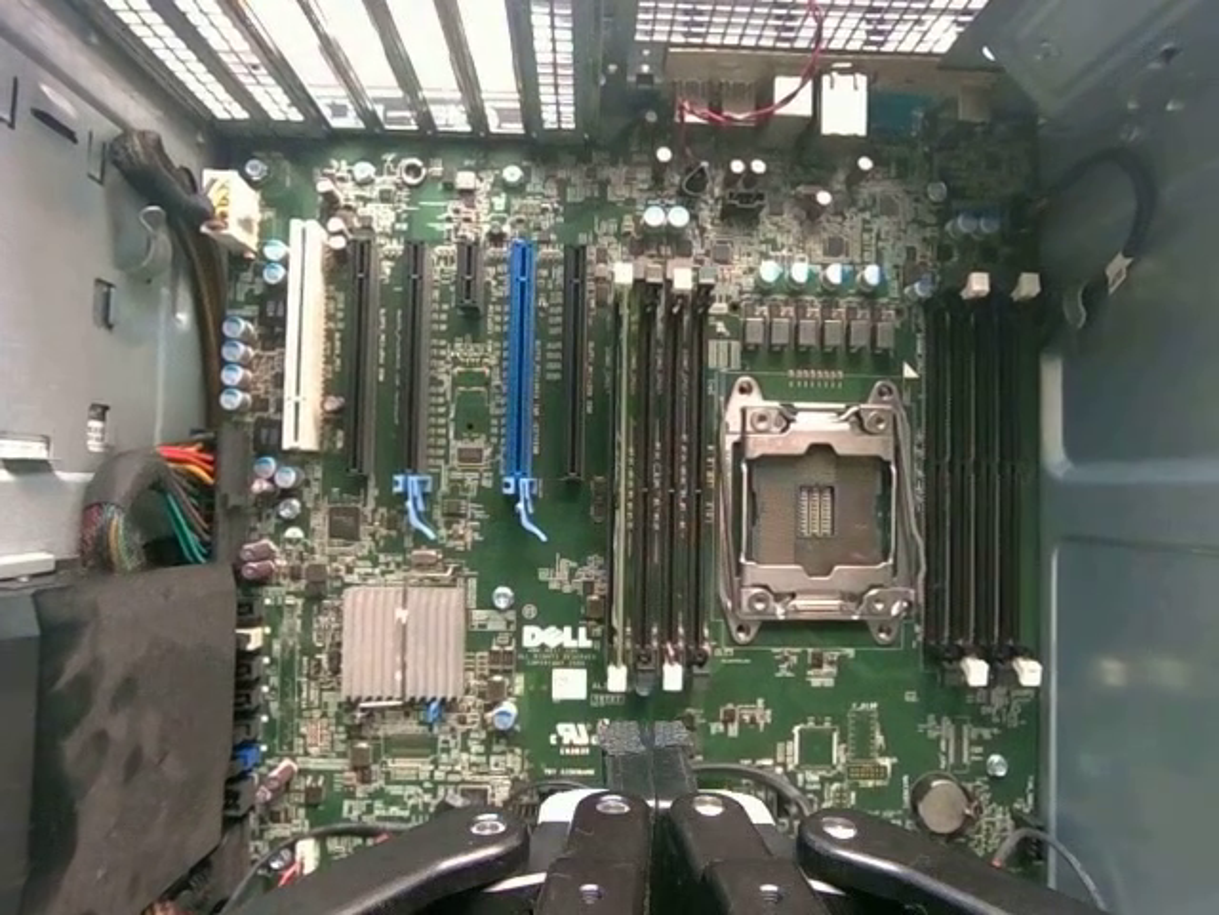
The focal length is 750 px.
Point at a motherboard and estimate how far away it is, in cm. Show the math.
Location: (629, 433)
Edge pixels: (252, 486), (1033, 486)
Size in the image = 1033 - 252 = 781 px
Real size ≈ 30.8 cm
Depth = focal length × real size / size in the image = 750 × 30.8 / 781 = 29.6 cm
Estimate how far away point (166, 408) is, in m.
0.269
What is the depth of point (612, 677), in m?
0.284
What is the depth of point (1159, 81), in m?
0.231
